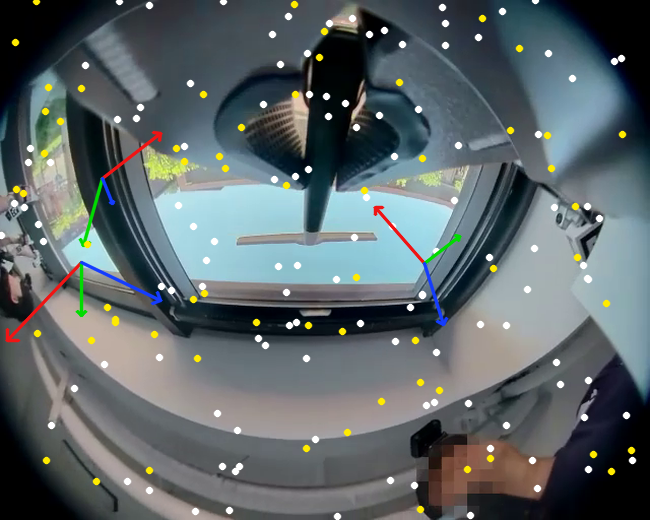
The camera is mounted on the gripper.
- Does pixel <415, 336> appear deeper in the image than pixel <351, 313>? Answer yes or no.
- Yes
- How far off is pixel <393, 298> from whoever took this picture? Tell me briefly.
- By my estimate, pixel <393, 298> is 0.50 m from the camera.
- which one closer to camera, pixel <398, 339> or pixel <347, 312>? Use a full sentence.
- Weighing pixel <398, 339> against pixel <347, 312> for camera distance, the nearer is pixel <347, 312>.
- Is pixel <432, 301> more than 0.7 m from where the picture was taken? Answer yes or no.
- No
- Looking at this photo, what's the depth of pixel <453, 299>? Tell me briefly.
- The z-distance from the camera to pixel <453, 299> is 0.37 m.
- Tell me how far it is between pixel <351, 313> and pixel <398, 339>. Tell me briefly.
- The 3D distance between pixel <351, 313> and pixel <398, 339> comes to 0.25 m.
